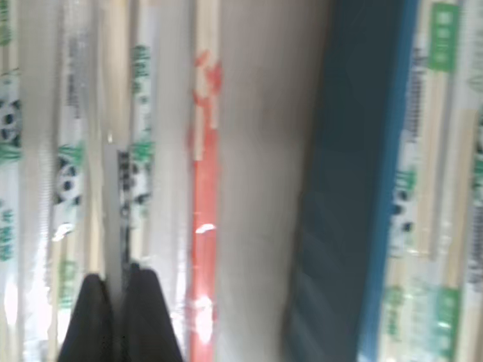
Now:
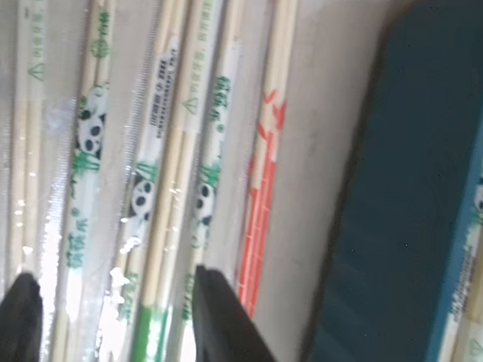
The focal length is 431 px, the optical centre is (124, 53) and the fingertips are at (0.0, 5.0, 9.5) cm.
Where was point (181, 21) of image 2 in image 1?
out of view
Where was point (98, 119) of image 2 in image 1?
[10, 107]
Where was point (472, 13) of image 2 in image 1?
out of view
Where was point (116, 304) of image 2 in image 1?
[55, 295]
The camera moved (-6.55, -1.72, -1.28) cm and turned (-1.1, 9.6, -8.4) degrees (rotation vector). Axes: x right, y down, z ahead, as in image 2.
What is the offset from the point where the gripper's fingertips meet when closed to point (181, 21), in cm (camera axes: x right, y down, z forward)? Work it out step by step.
In image 1: out of view, so can't triangulate
Depth by eye: about 18.9 cm
Right of the camera = (x - centre x) * depth / focal length = (181 - 124) * 18.9 / 431 = 2.5 cm
Down from the camera = (y - centre y) * depth / focal length = (21 - 53) * 18.9 / 431 = -1.4 cm
Offset = (right, down, depth) - fingertips = (2.5, -1.4, 18.9) - (0.0, 5.0, 9.5) = (2.5, -6.4, 9.4) cm
Would the fingertips close on that exact spot? no
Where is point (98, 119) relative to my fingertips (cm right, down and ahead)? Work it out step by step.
In image 1: (10, 107)
Lens distortion: small
Corrected for the turn = (10, 107) rotated by (1.1, -9.6, 8.4) degrees = (-78, 78)
Parallax in x = -78 - 98 = -176 px
Pixels from centre = -78 - 124 = -202 px
Depth = (focal length * move right - pixels from centre * move ahead) / parallax = (431 * (-6.55) - (-202) * (-1.28)) / (-176) = (-2823.05 - 258.56) / (-176) = -3081.61 / (-176) = 17.5 cm
Right of the camera: about -1.1 cm
Down from the camera: about 2.5 cm
Offset = (right, down, depth) - fingertips = (-1.1, 2.5, 17.5) - (0.0, 5.0, 9.5) = (-1.1, -2.5, 8.0) cm
Would the fingertips close on that exact spot? no
